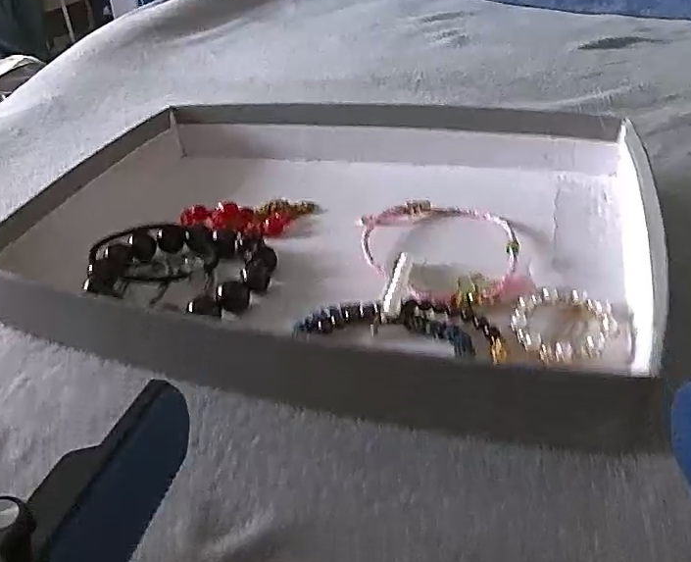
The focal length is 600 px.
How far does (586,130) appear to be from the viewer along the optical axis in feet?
0.975

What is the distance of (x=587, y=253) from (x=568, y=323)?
0.177 feet

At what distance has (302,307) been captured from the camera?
0.254m

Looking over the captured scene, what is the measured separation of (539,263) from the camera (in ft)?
0.833

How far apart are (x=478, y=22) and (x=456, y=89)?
0.267 m

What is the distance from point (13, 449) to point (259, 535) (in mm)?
107

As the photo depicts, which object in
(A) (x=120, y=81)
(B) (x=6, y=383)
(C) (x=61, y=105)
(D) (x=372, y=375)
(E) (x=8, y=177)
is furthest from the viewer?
(A) (x=120, y=81)

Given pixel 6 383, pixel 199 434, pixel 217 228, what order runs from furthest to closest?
pixel 217 228, pixel 6 383, pixel 199 434

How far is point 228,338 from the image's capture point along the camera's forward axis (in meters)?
0.194

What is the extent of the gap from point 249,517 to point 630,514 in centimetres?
11.3

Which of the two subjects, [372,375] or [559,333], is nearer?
[372,375]

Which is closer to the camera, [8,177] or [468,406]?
[468,406]

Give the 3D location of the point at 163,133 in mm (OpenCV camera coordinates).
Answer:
(-124, -95, 382)

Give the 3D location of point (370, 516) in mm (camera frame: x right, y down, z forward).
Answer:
(6, 69, 169)

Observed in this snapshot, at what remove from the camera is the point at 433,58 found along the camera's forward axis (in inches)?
20.97

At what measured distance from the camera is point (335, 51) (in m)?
0.582

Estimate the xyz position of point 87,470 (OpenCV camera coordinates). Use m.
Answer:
(-0.040, 0.029, 0.083)

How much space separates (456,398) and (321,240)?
0.137 m

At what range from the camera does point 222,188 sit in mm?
353

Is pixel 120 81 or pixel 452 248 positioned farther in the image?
pixel 120 81

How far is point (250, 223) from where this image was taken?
0.305 meters

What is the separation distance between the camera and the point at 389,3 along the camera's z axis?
0.791m

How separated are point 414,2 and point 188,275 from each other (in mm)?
683
